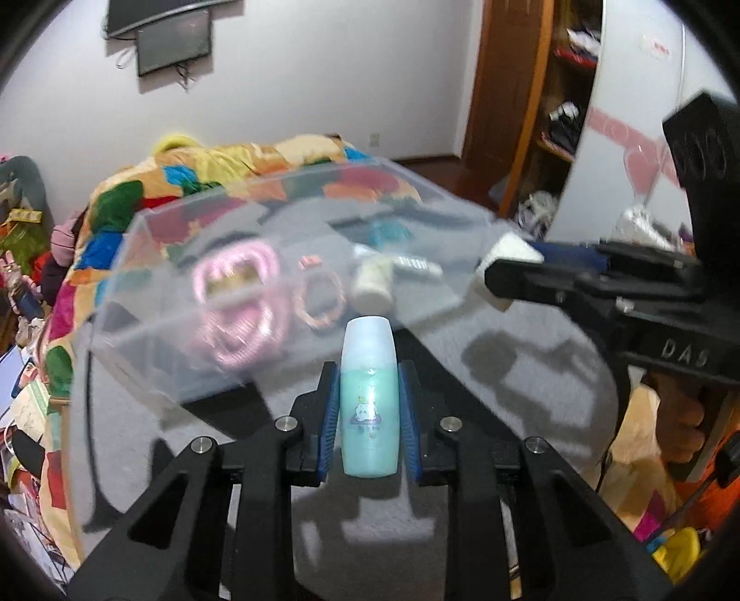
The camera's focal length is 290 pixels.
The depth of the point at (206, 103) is 106.3cm.
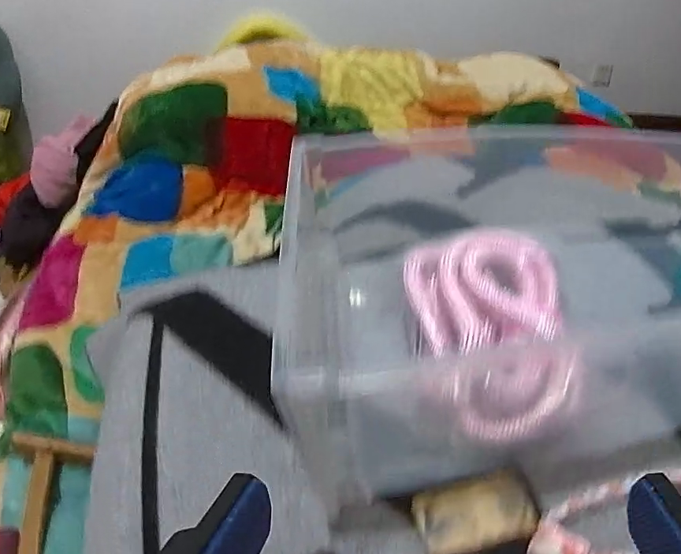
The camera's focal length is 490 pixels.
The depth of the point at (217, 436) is 19.7cm.
